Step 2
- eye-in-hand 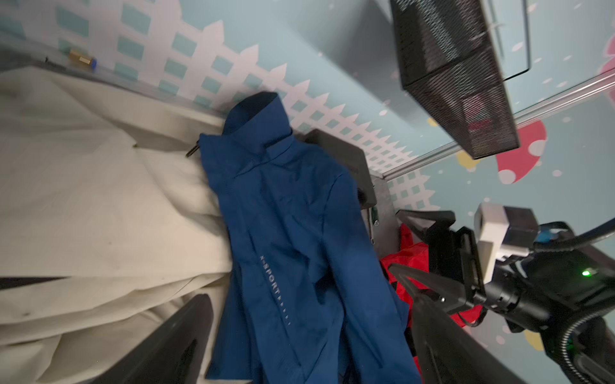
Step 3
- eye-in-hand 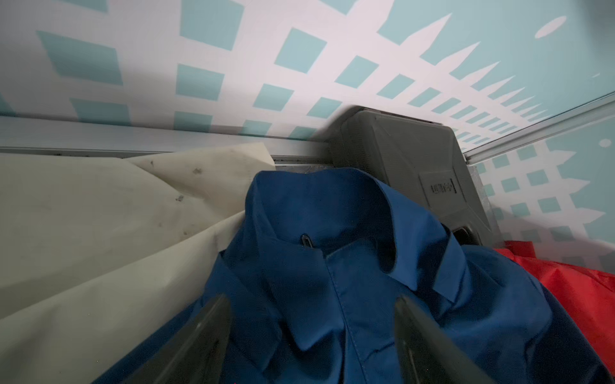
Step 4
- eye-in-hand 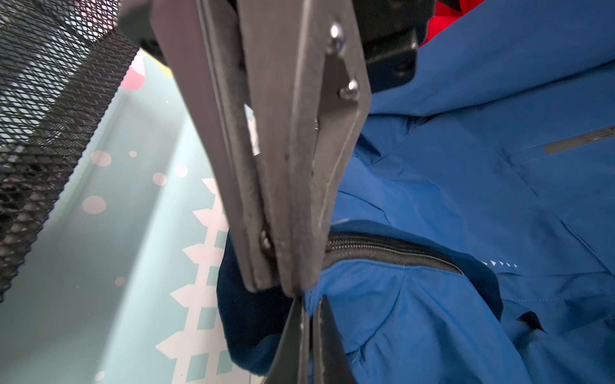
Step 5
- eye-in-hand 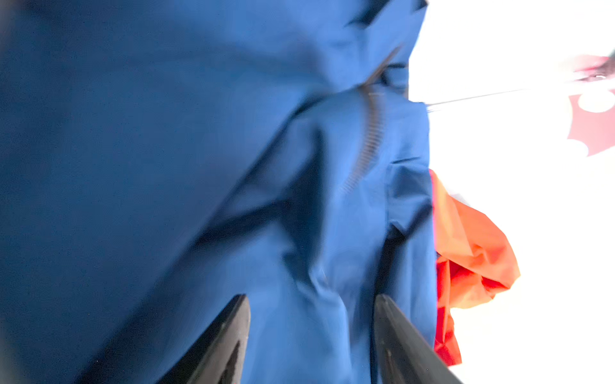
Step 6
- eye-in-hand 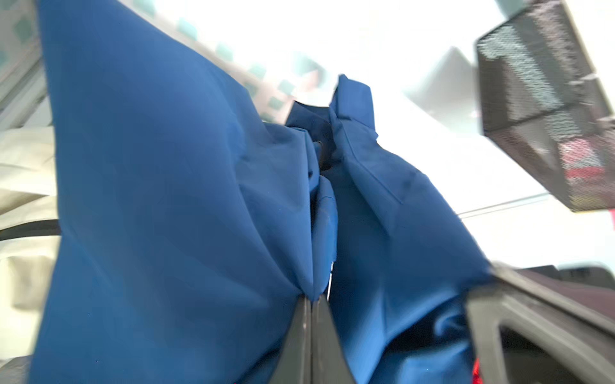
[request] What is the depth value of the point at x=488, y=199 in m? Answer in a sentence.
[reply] The camera is separated from the point at x=488, y=199 by 0.771 meters.
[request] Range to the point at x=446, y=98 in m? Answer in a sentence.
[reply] The distance between the lens and the point at x=446, y=98 is 0.426 meters.
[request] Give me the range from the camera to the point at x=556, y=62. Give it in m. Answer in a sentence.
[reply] The distance between the camera and the point at x=556, y=62 comes out to 0.225 meters.
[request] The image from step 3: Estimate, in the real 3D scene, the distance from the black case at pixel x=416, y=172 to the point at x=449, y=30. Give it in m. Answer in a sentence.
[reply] The point at x=449, y=30 lies at a distance from the black case at pixel x=416, y=172 of about 0.128 meters.
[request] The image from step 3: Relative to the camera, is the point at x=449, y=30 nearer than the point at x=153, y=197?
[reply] No
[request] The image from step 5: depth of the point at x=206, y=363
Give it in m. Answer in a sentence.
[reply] The point at x=206, y=363 sits 0.062 meters from the camera.
